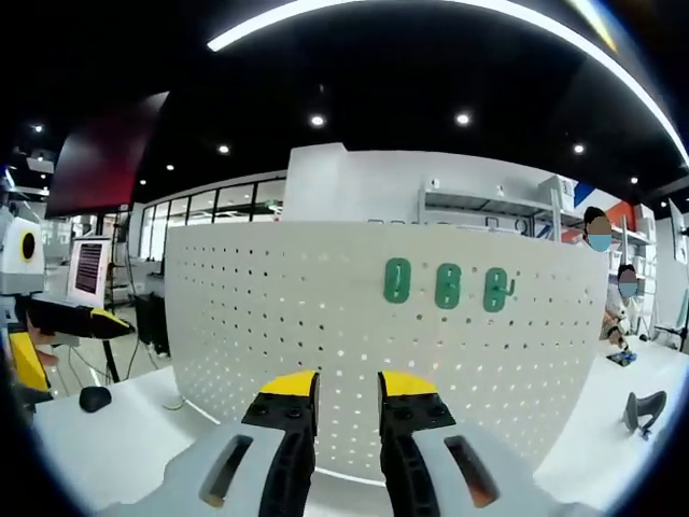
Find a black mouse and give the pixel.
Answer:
[95, 397]

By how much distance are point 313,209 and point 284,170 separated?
147.6cm

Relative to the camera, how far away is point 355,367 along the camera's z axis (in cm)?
23.4

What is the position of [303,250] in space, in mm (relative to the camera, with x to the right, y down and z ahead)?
(-50, -18, 250)

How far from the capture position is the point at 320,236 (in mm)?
244

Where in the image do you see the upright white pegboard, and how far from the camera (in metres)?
[323, 312], 0.244 metres

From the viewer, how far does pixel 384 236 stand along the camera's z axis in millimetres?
225

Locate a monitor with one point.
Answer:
(88, 266)

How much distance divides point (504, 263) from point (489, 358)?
0.10 m

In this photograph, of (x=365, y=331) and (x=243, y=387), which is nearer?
(x=365, y=331)

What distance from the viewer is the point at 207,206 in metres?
4.06

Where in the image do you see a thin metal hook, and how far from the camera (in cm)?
(511, 288), 18.7 cm

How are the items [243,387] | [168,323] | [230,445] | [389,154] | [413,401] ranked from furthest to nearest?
[389,154]
[168,323]
[243,387]
[413,401]
[230,445]

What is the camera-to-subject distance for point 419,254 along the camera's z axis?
216mm

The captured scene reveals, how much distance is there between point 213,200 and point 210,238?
4703 millimetres

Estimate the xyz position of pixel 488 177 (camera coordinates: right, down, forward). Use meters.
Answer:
(1.774, -1.133, 2.325)

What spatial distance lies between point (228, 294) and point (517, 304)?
354 millimetres

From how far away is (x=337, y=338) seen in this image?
240 mm

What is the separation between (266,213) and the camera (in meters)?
3.60

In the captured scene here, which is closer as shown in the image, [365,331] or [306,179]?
[365,331]

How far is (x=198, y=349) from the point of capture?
31.0cm
